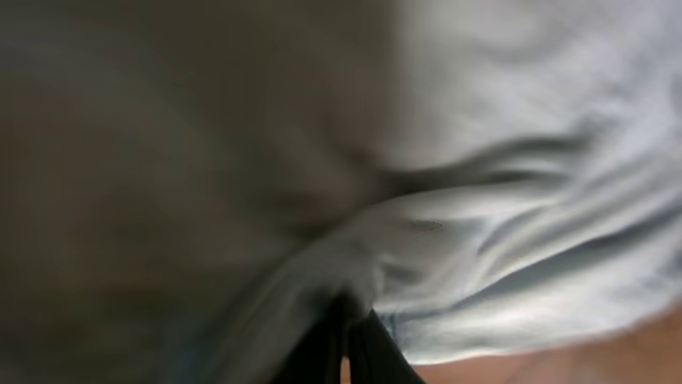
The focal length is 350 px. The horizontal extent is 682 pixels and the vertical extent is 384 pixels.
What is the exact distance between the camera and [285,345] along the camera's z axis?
0.090m

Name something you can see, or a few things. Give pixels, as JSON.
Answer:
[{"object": "fabric", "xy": [512, 213]}]

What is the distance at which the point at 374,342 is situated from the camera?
0.067 m

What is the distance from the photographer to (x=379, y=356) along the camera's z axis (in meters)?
0.061
